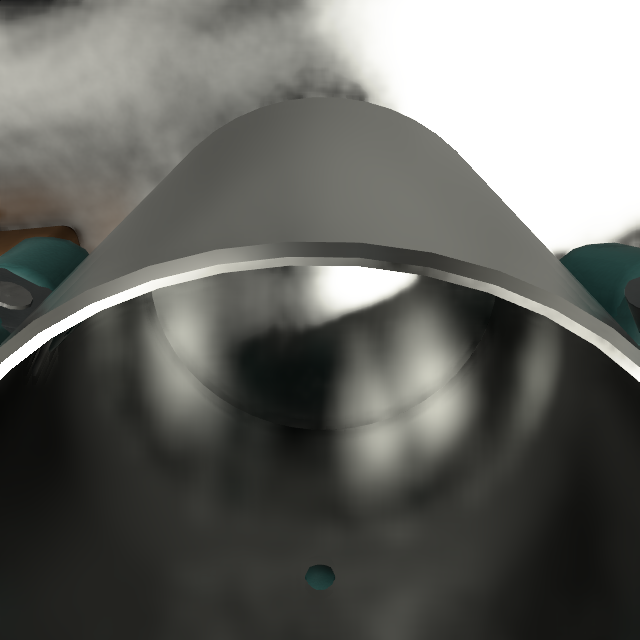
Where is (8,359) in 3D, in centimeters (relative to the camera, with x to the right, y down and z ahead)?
(-3.4, 0.4, 6.6)

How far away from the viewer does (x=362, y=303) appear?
187 millimetres

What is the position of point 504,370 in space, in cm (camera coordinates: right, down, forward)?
(5.1, 1.4, 16.9)

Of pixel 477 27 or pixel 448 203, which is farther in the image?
pixel 477 27

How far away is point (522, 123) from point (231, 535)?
0.20m

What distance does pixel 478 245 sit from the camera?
67 millimetres

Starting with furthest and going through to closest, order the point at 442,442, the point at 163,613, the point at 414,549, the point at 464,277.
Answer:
the point at 442,442, the point at 414,549, the point at 163,613, the point at 464,277

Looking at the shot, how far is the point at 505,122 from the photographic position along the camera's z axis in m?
0.26

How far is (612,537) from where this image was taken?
10.8 centimetres

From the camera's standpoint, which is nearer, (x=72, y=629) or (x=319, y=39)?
(x=72, y=629)

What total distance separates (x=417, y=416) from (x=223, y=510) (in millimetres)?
70

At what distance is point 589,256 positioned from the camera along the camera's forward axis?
0.365ft

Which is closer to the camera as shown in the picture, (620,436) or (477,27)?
(620,436)

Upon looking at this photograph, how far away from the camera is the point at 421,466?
178 mm

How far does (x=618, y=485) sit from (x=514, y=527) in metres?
0.04

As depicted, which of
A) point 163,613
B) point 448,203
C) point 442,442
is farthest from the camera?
point 442,442

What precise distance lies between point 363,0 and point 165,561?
0.21 metres

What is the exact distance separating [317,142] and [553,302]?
5.8 cm

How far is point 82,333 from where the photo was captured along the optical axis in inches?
5.01

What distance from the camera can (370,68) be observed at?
24.6cm

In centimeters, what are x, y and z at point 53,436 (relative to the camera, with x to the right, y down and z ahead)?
(-5.2, 2.3, 11.9)

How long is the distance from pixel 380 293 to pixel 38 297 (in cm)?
10.7

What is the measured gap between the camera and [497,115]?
0.832ft
